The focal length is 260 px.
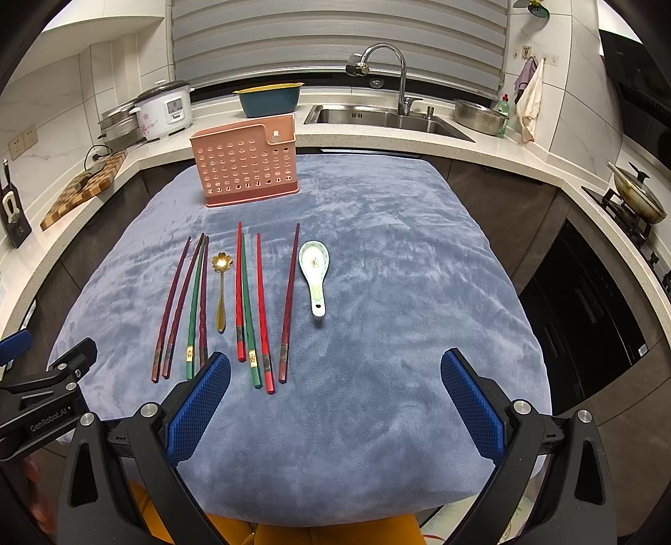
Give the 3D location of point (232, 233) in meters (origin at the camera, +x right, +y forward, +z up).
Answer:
(-0.163, 0.380, 0.075)

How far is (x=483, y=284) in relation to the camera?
1.007ft

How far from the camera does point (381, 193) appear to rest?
1.505ft

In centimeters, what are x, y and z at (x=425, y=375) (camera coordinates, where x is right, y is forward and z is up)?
(8.6, 23.2, -9.1)

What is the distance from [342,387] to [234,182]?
39.2cm

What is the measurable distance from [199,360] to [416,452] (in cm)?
23.1

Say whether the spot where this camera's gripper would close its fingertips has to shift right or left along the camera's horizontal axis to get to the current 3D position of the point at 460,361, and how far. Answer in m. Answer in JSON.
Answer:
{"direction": "right", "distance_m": 0.050}

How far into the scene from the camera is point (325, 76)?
0.977m

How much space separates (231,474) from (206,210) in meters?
0.438

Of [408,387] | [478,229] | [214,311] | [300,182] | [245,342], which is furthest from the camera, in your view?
[300,182]

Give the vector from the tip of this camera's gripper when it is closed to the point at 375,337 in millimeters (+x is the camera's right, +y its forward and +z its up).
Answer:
(39, 133, -21)

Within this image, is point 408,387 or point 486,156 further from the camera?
point 486,156

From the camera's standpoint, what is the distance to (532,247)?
2.965 feet

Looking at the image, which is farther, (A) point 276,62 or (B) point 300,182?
(A) point 276,62

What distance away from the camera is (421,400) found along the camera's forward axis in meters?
0.215

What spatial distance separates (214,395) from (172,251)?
1.138ft

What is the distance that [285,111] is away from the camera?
0.831 m

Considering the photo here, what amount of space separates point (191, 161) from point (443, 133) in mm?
949

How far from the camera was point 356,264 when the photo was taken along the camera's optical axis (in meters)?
0.335

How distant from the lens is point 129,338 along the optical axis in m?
0.245

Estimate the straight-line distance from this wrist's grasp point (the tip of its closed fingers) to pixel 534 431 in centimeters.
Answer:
9.8

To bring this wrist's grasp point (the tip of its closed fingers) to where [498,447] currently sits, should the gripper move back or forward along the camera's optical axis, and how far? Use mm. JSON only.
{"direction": "back", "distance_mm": 74}

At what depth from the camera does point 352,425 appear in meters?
0.202

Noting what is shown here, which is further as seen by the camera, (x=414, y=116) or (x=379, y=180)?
(x=414, y=116)

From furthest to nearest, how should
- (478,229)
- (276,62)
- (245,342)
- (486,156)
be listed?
(276,62) > (486,156) > (478,229) > (245,342)

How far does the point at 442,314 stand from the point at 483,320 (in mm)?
54

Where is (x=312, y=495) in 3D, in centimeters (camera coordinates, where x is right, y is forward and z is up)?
(-2.0, 15.7, -17.3)
